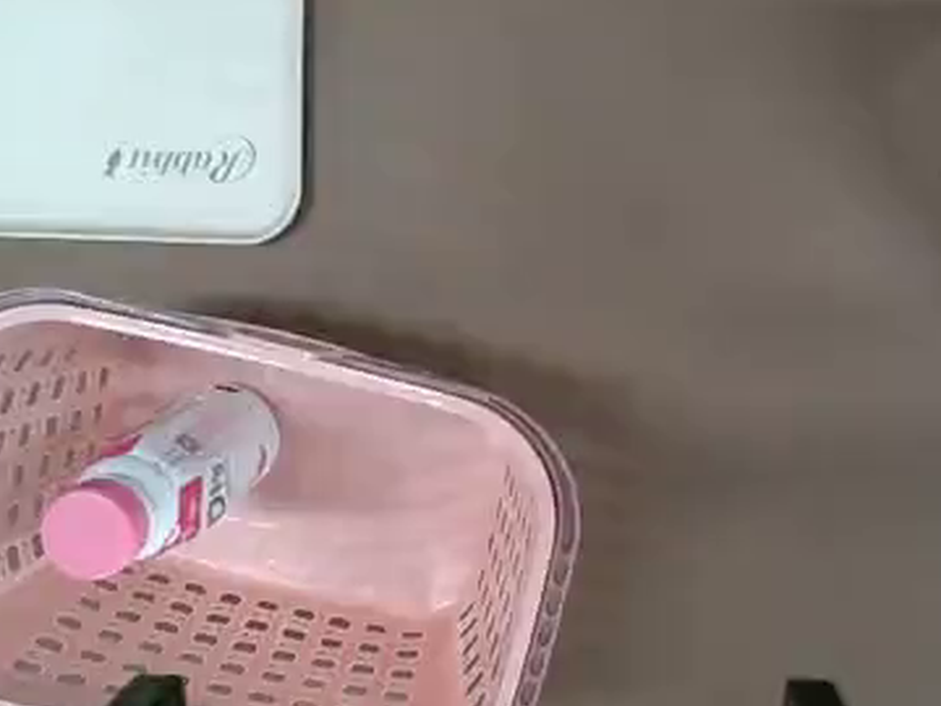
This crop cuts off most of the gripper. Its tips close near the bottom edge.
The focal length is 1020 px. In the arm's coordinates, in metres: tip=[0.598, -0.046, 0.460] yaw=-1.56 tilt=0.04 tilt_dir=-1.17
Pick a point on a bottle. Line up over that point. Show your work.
Bottle: pixel (171, 479)
Spot straight below the gripper: (511, 406)
Gap right in the picture ≈ -0.150 m
Gap up in the picture ≈ -0.030 m
Picture right, in the arm's axes = (cos(yaw), sin(yaw)) = (cos(-1.56), sin(-1.56)) = (0.011, -1.000)
Picture up, in the arm's axes = (-sin(yaw), cos(yaw)) = (1.000, 0.011)
Move = gap right × picture right + gap up × picture up = -0.150 × (0.011, -1.000) + (-0.030) × (1.000, 0.011) = (-0.032, 0.150) m
Goal = tip + move = (0.598, -0.046) + (-0.032, 0.150) = (0.566, 0.104) m
Length of the move = √((-0.032)² + 0.150²) = 0.153 m
Lined up before moving (within 0.02 m)? 0.153 ≥ 0.02, so no
